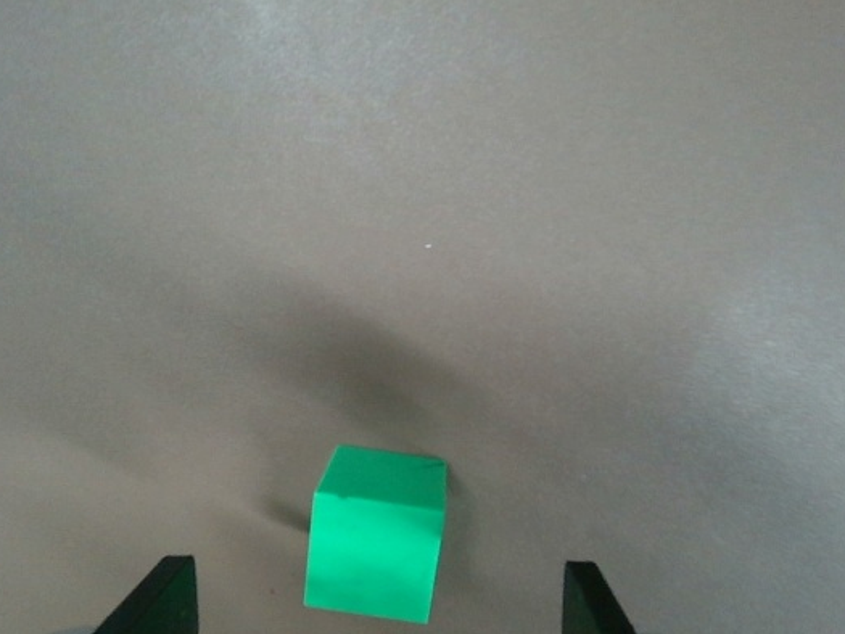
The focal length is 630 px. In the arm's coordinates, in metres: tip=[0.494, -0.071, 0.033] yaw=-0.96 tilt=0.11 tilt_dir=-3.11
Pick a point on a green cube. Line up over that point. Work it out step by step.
Green cube: at (375, 535)
Where the gripper would land: (381, 599)
Offset right in the picture ~ 0.001 m
Offset up in the picture ~ 0.024 m
Picture right, in the arm's axes = (cos(yaw), sin(yaw)) = (cos(-0.96), sin(-0.96)) = (0.574, -0.819)
Picture up, in the arm's axes = (-sin(yaw), cos(yaw)) = (0.819, 0.574)
Move = offset right * picture right + offset up * picture up = 0.001 * (0.574, -0.819) + 0.024 * (0.819, 0.574) = (0.020, 0.013) m
Target = tip + move = (0.494, -0.071) + (0.020, 0.013) = (0.514, -0.058) m
Distance to move = sqrt(0.020**2 + 0.013**2) = 0.024 m
Lined up before moving (within 0.02 m)? 0.024 >= 0.02, so no
